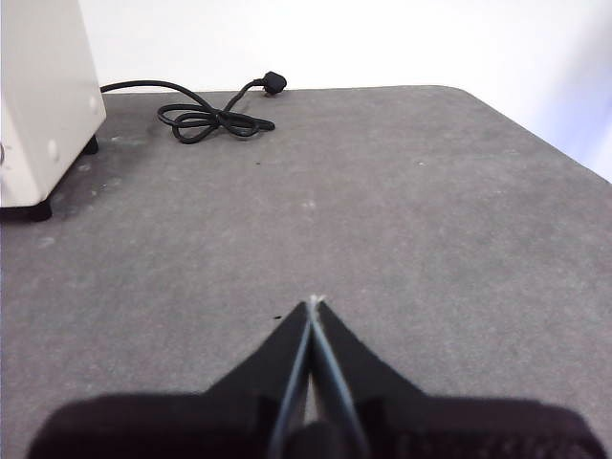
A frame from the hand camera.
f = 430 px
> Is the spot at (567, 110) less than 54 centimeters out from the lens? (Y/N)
N.
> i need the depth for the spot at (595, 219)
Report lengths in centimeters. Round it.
About 41 centimeters.
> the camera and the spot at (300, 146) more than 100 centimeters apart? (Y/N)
N.
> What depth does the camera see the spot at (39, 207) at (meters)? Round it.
About 0.37 meters.
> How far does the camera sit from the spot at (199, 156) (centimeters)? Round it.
About 50 centimeters.
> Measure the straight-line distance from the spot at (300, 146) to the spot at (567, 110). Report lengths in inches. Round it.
About 24 inches.
